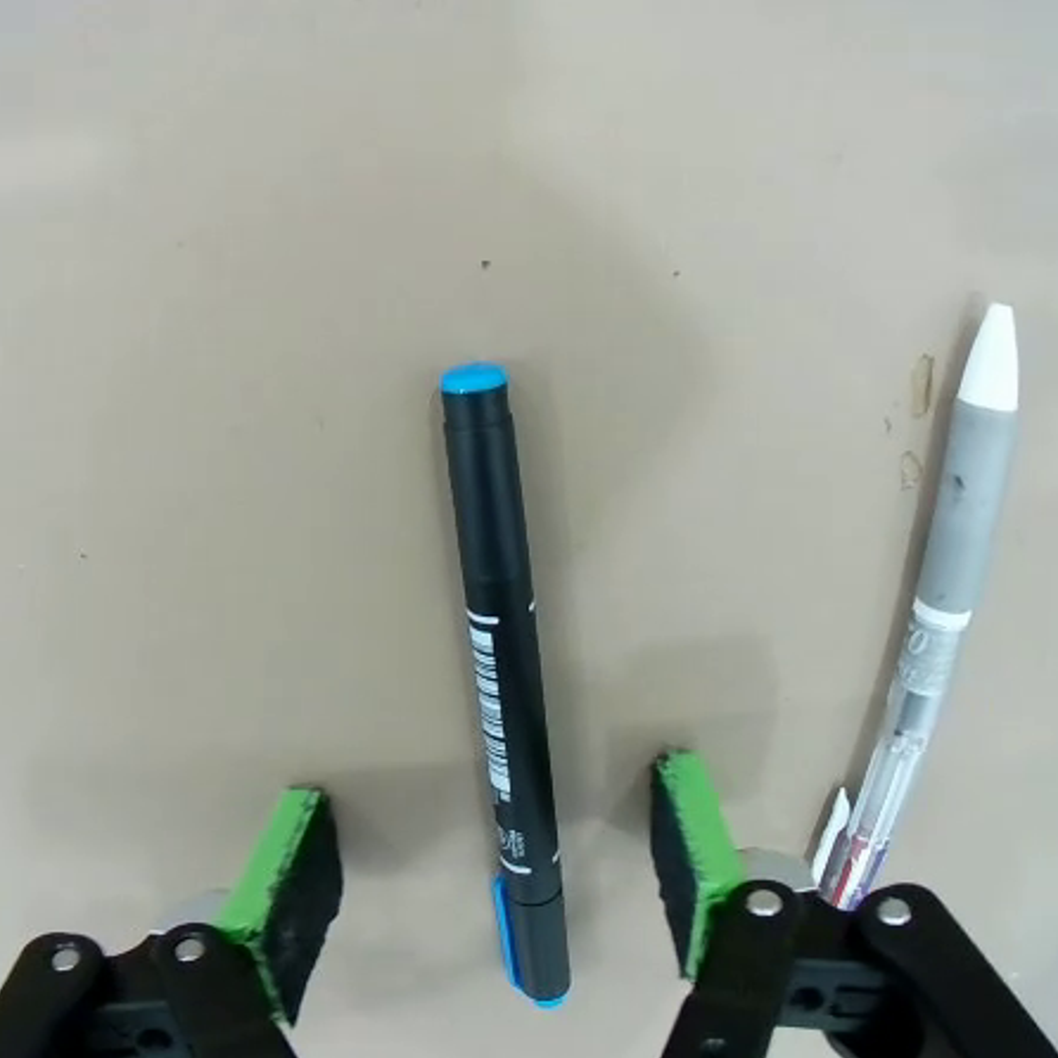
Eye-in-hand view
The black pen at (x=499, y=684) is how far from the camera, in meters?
around 0.131m
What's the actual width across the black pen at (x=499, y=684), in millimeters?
around 10mm
